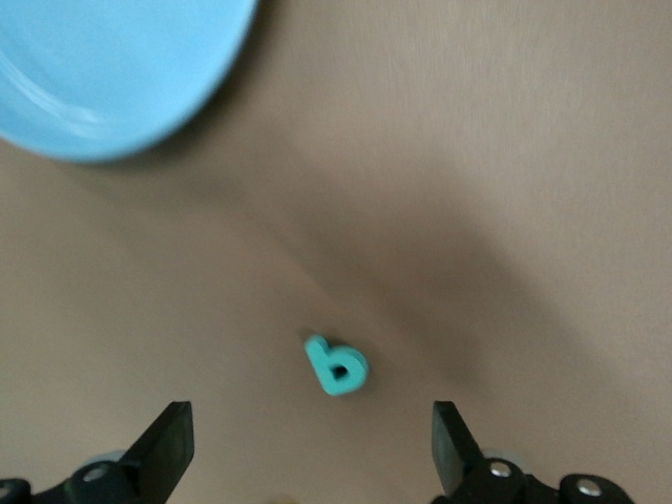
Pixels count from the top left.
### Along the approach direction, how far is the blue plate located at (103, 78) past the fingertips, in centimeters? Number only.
4.5

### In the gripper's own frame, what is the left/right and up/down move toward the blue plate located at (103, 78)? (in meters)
0.105 left, 0.146 up

